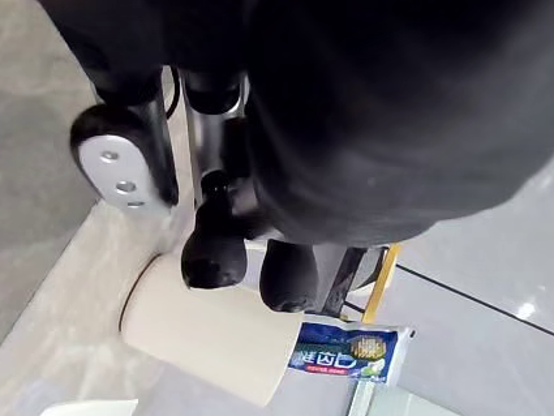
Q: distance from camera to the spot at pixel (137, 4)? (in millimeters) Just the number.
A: 64
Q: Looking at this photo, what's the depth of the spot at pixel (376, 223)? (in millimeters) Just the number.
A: 76
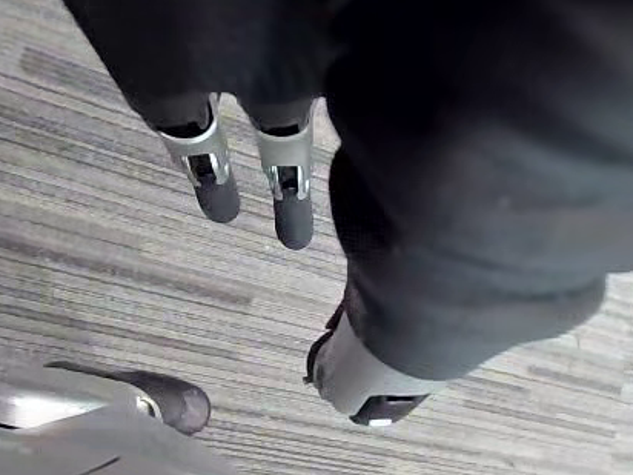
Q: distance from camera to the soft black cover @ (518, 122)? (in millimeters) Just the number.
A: 54
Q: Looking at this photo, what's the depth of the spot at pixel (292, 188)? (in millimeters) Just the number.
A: 178
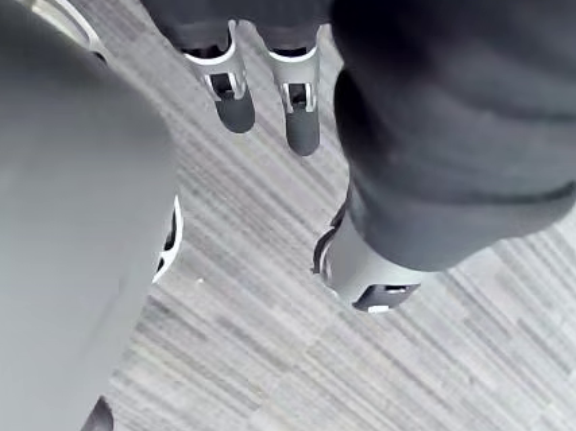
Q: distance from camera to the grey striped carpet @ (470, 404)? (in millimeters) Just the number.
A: 771
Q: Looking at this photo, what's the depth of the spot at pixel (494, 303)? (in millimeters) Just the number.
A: 738
